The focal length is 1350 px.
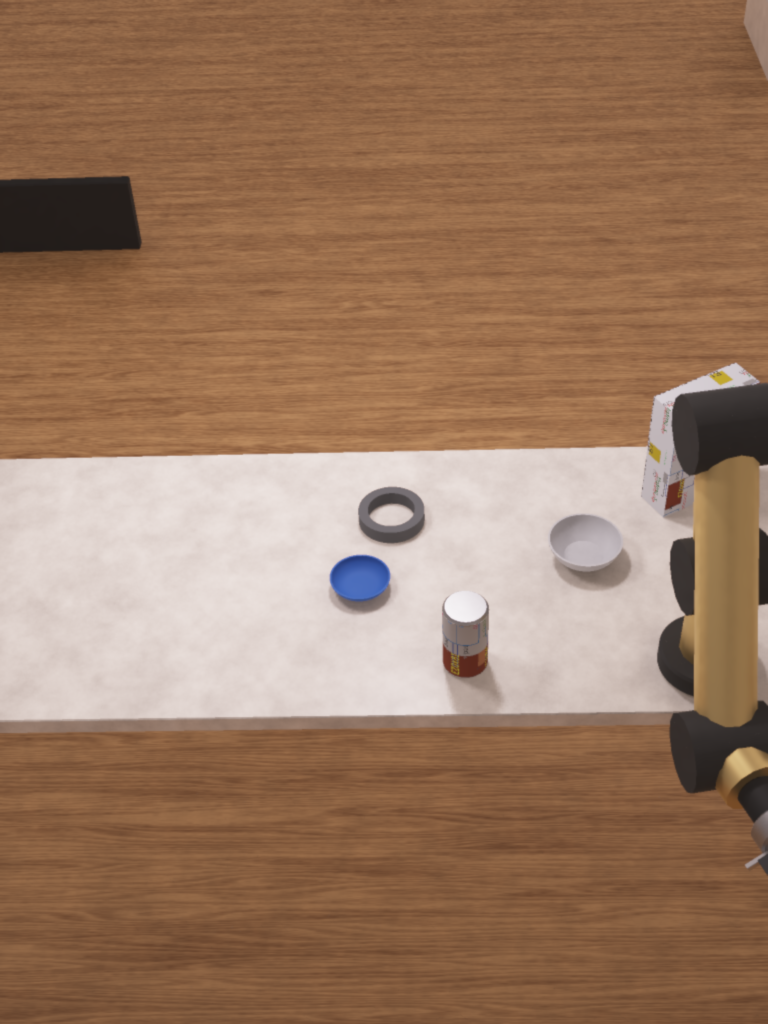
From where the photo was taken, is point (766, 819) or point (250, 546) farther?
point (250, 546)

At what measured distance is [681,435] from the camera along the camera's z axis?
1.734 m

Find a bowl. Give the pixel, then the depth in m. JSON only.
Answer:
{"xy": [360, 577], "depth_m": 2.093}

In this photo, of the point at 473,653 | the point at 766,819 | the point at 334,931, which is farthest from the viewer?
the point at 334,931

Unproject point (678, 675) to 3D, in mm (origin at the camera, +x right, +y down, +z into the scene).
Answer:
(415, 230, 1896)

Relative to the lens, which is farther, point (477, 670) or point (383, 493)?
point (383, 493)

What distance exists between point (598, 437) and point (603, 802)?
41.01 inches

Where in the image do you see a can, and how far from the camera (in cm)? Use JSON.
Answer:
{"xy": [465, 634], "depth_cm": 187.5}

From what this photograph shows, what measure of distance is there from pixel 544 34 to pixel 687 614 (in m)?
3.562

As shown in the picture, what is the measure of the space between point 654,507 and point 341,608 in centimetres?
54.1

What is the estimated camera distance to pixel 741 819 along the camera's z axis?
8.133 ft

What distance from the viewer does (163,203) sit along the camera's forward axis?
4.110 m

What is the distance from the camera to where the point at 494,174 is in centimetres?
416.0

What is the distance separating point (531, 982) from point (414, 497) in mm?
843

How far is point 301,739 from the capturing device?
8.681ft

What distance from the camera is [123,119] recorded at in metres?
4.504

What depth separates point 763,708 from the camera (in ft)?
5.647

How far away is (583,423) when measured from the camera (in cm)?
329.8

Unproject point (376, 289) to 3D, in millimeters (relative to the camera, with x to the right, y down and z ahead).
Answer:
(-21, -618, 3740)
